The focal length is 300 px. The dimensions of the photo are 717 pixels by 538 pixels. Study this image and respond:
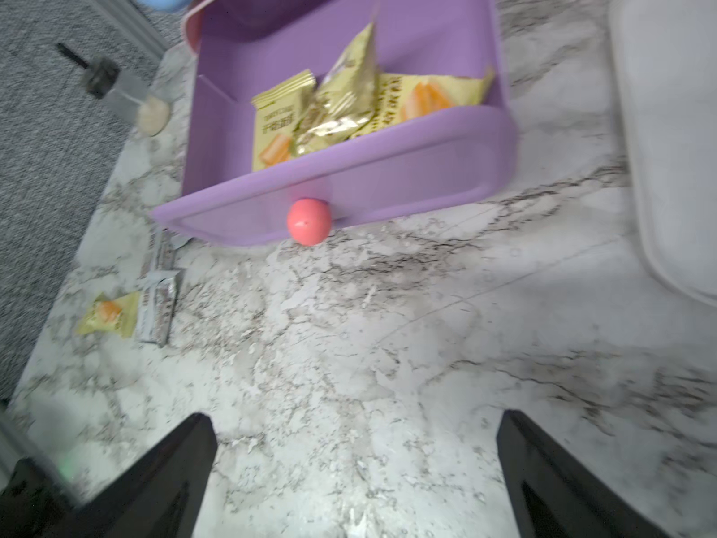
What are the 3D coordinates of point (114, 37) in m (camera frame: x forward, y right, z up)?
(0.625, -0.525, 0.463)

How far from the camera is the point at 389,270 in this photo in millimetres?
243

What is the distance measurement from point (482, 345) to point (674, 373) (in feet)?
0.287

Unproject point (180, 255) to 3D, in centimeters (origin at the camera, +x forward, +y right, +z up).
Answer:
(38.6, -23.0, 1.6)

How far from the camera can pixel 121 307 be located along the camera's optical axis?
0.378 meters

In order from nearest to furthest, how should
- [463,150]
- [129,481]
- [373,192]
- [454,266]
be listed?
[129,481]
[463,150]
[373,192]
[454,266]

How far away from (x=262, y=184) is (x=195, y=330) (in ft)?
0.828

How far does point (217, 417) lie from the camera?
27.5cm

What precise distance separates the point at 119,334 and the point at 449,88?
0.442 metres

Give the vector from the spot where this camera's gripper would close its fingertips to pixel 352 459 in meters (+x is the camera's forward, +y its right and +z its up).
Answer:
(0.113, -0.004, -0.073)

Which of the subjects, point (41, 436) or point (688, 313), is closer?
point (688, 313)

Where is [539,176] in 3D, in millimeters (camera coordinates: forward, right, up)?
(210, 126, 60)

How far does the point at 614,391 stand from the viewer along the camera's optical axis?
159mm

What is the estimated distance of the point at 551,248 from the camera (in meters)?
0.193

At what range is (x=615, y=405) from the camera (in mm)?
158

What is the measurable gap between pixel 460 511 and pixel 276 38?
33.2cm

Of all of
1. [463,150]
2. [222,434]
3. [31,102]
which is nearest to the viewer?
[463,150]

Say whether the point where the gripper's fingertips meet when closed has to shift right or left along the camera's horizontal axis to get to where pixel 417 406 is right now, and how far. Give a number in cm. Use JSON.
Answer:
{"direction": "right", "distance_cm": 3.9}

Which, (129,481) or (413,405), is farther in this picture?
(413,405)

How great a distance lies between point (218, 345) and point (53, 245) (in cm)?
53.1

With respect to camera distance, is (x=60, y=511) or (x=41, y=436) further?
(x=41, y=436)

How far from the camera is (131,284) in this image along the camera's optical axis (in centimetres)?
42.5

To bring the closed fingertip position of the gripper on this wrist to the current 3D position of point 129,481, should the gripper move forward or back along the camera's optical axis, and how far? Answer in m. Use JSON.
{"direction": "back", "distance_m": 0.027}

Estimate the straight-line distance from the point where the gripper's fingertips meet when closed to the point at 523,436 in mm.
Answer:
48

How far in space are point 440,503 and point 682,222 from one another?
7.73 inches

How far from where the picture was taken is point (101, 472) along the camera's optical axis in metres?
0.324

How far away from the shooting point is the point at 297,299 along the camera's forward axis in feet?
0.908
